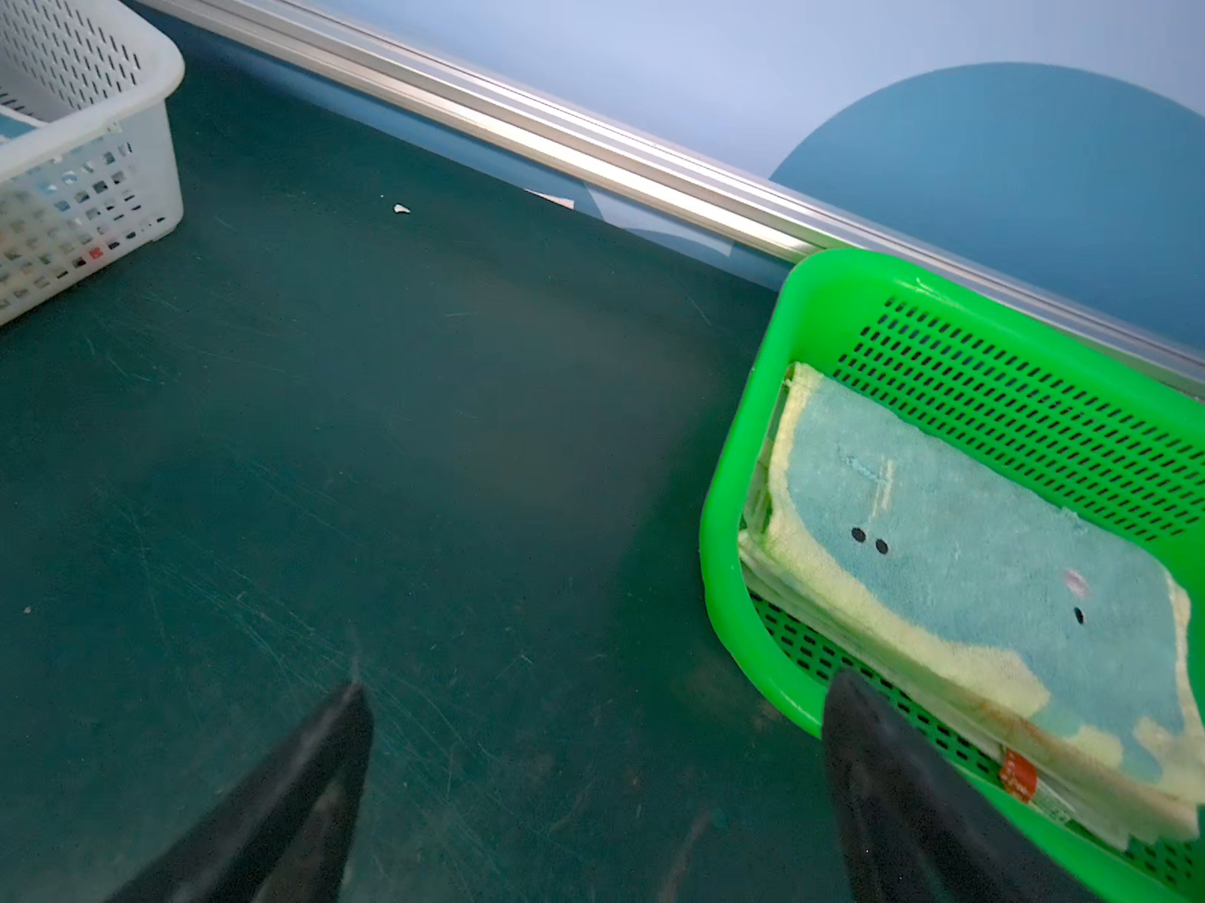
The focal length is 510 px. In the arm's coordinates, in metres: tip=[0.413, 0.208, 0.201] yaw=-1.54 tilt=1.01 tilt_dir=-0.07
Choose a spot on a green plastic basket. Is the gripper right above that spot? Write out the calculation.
Green plastic basket: pixel (1024, 375)
Where the gripper would land: (511, 727)
Offset right in the picture ≈ 0.302 m
Offset up in the picture ≈ 0.176 m
Picture right, in the arm's axes = (cos(yaw), sin(yaw)) = (cos(-1.54), sin(-1.54)) = (0.031, -1.000)
Picture up, in the arm's axes = (-sin(yaw), cos(yaw)) = (1.000, 0.031)
Move = offset right × picture right + offset up × picture up = 0.302 × (0.031, -1.000) + 0.176 × (1.000, 0.031) = (0.185, -0.297) m
New position = tip + move = (0.413, 0.208) + (0.185, -0.297) = (0.598, -0.089) m
Distance to move = √(0.185² + (-0.297)²) = 0.350 m
Lined up (within 0.02 m)? 0.350 ≥ 0.02, so no
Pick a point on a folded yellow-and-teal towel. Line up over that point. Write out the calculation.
Folded yellow-and-teal towel: pixel (985, 563)
Where the gripper would land: (511, 727)
Offset right in the picture ≈ 0.266 m
Offset up in the picture ≈ 0.076 m
Picture right, in the arm's axes = (cos(yaw), sin(yaw)) = (cos(-1.54), sin(-1.54)) = (0.031, -1.000)
Picture up, in the arm's axes = (-sin(yaw), cos(yaw)) = (1.000, 0.031)
Move = offset right × picture right + offset up × picture up = 0.266 × (0.031, -1.000) + 0.076 × (1.000, 0.031) = (0.084, -0.264) m
New position = tip + move = (0.413, 0.208) + (0.084, -0.264) = (0.497, -0.056) m
Distance to move = √(0.084² + (-0.264)²) = 0.277 m
Lined up to begin with (within 0.02 m)? 0.277 ≥ 0.02, so no
